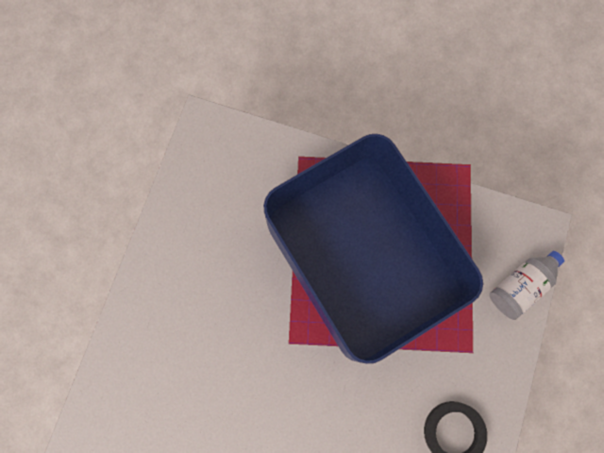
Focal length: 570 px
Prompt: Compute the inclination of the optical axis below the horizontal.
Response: 78°

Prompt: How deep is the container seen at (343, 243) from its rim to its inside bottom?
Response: 132 millimetres

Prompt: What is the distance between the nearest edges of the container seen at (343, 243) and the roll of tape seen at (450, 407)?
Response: 135 millimetres

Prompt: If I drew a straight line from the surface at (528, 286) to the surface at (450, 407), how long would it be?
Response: 264 millimetres

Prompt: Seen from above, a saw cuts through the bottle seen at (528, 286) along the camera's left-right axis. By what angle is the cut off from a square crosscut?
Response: 49°

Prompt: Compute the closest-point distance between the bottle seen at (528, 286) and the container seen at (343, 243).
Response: 46 millimetres

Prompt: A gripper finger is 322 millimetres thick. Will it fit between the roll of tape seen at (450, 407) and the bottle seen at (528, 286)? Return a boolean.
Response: false

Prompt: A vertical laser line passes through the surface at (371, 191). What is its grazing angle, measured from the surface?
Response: 90°

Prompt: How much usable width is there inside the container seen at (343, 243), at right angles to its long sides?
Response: 259 millimetres

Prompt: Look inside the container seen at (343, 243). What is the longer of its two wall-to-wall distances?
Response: 340 millimetres

